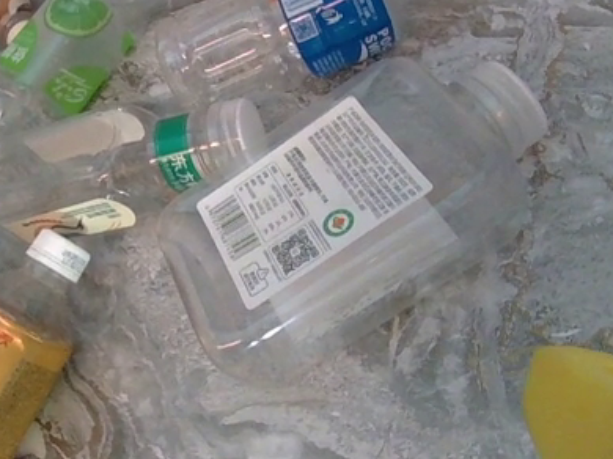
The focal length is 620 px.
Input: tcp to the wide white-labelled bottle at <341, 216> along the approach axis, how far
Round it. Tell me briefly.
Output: 0.14 meters more.
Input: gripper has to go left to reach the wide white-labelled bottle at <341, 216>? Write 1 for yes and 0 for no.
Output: 0
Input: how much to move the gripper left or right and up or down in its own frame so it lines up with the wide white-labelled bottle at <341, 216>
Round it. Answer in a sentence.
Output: Move the gripper 0.05 meters to the right and 0.05 meters down.
